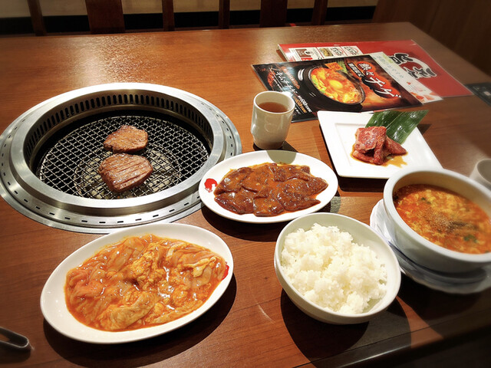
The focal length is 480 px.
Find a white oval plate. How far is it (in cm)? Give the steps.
Position in the image: (88, 250)
Opposite edges: (44, 314), (228, 247)
Span in pixels = sqrt((228 - 44)**2 + (314 - 247)**2) = 196 px
Real span ~ 20.8 cm
Distance = focal length * real span / span in pixels = 480 * 20.8 / 196 = 50.9 cm
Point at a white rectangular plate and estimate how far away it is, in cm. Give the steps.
Position in the image: (345, 142)
Opposite edges: (322, 133), (440, 166)
Span in pixels = sqrt((440 - 322)**2 + (166 - 133)**2) = 123 px
Real span ~ 18.7 cm
Distance = focal length * real span / span in pixels = 480 * 18.7 / 123 = 73.0 cm
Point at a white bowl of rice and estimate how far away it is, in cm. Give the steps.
Position in the image: (336, 268)
Opposite edges: (278, 238), (394, 297)
Span in pixels = sqrt((394 - 278)**2 + (297 - 238)**2) = 130 px
Real span ~ 14.1 cm
Distance = focal length * real span / span in pixels = 480 * 14.1 / 130 = 52.1 cm
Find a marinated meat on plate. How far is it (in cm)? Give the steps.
Position in the image: (268, 189)
Opposite edges: (214, 193), (327, 185)
Span in pixels = sqrt((327 - 214)**2 + (193 - 185)**2) = 113 px
Real span ~ 15.2 cm
Distance = focal length * real span / span in pixels = 480 * 15.2 / 113 = 64.6 cm
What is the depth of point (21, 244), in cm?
57.2
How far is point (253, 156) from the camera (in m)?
0.70
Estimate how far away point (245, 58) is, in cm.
93.5
